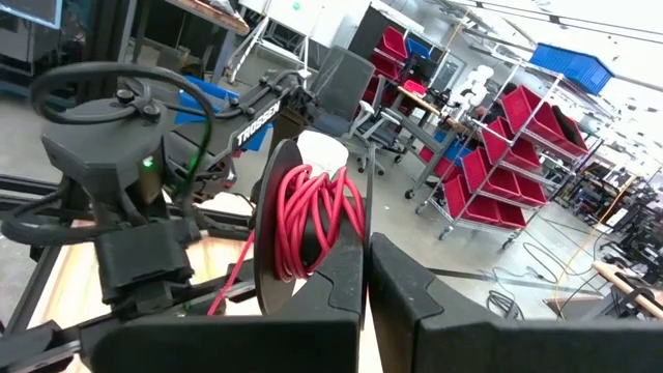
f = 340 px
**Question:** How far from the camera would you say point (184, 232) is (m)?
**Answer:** About 0.247 meters.

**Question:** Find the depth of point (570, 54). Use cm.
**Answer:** About 272.9 centimeters.

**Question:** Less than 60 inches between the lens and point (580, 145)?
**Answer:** No.

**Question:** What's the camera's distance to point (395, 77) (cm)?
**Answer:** About 470.4 centimeters.

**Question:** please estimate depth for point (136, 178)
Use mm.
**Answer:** About 235 millimeters.

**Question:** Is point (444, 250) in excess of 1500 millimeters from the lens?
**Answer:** Yes.

